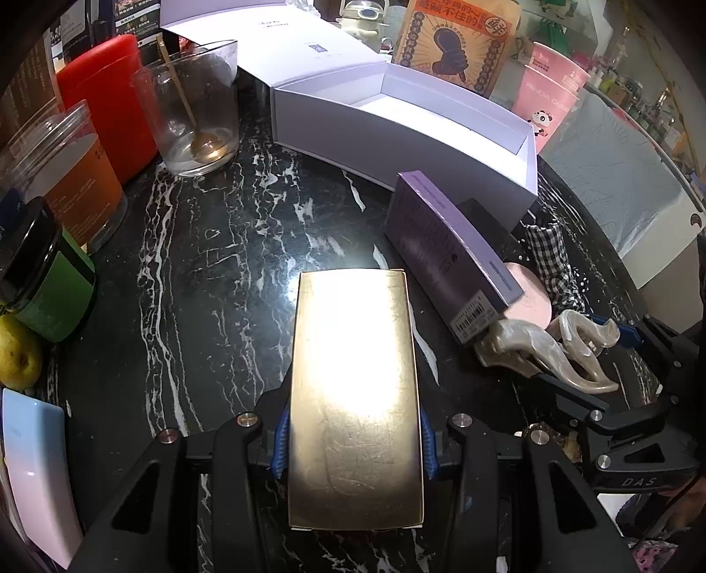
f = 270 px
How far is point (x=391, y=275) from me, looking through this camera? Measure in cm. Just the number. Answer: 10.8
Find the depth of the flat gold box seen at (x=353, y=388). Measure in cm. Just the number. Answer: 8.7
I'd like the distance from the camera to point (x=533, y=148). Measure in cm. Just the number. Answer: 18.8
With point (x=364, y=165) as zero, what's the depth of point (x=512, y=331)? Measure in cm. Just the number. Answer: -7.5
